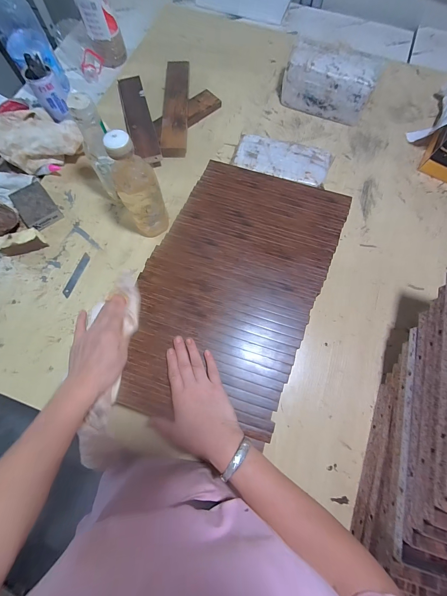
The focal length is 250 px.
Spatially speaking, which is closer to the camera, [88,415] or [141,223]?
[88,415]

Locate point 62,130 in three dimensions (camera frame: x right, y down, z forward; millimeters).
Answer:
(-356, -370, 549)

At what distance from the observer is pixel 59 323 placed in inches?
19.19

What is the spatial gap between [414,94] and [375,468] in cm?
95.8

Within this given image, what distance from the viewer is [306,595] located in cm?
18.9

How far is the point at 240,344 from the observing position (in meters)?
0.422

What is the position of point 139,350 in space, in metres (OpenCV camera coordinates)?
(-0.140, 0.088, 0.415)

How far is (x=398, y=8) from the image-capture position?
795 mm

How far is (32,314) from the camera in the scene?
0.492 meters

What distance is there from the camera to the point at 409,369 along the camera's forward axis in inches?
15.46

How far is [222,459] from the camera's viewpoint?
1.060ft

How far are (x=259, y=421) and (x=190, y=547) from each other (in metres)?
0.185

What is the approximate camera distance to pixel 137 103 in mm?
627

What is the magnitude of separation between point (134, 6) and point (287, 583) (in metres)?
1.410

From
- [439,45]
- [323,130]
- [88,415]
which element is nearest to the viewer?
[88,415]

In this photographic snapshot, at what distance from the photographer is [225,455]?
32.5 cm

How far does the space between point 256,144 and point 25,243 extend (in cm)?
53.7

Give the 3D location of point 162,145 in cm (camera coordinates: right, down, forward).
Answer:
(-14.4, -35.9, 58.7)

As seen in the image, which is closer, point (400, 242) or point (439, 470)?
point (439, 470)

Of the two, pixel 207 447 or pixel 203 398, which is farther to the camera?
pixel 203 398

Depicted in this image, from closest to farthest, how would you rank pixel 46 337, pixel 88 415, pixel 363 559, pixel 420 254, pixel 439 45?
pixel 363 559
pixel 88 415
pixel 46 337
pixel 420 254
pixel 439 45

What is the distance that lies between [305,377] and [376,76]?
2.303 ft

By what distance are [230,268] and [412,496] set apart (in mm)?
411
